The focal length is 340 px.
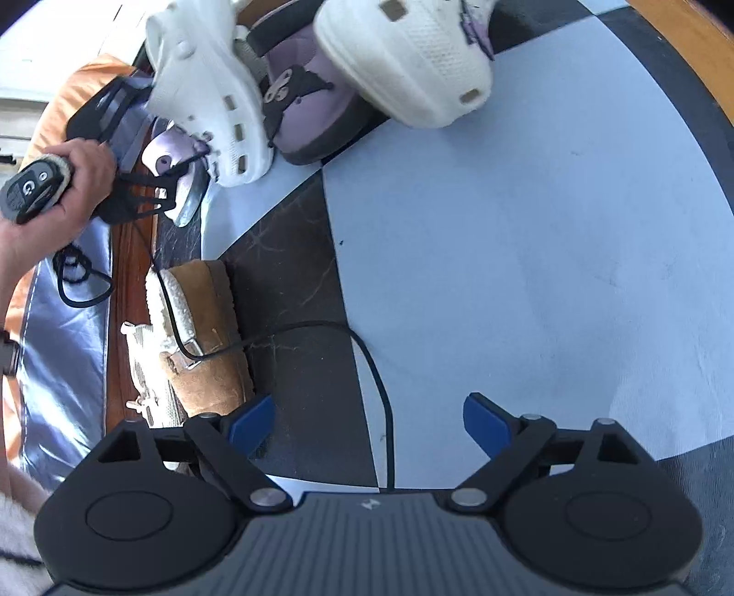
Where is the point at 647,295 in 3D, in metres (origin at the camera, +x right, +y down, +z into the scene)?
(0.140, -0.010, 0.128)

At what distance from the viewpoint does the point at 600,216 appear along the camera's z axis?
14.5 cm

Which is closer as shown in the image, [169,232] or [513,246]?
[513,246]

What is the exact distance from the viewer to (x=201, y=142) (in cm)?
31.1

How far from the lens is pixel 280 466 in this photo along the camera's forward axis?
0.307 m

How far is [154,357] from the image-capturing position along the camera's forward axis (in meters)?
0.470

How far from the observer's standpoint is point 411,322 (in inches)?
8.70

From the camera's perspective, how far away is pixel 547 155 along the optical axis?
16.3 centimetres

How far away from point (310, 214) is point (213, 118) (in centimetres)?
15.3

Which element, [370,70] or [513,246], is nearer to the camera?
[370,70]

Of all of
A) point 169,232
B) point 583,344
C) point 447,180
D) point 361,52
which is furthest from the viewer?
point 169,232

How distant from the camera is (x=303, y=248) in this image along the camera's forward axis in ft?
0.977

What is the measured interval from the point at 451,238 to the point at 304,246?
143mm

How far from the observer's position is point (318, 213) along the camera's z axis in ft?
0.944

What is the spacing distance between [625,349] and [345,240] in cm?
21.0

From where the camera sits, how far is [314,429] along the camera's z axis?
277mm

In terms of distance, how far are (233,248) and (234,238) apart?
0.045 feet

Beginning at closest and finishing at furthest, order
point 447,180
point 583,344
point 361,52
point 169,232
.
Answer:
point 361,52
point 583,344
point 447,180
point 169,232

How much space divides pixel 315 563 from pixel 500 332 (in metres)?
0.166

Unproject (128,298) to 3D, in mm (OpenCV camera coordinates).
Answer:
(-539, -40, 631)

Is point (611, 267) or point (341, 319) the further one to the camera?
point (341, 319)

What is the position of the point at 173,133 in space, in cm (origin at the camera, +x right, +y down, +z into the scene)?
(-34.4, -32.4, 46.8)

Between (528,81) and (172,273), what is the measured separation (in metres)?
0.388
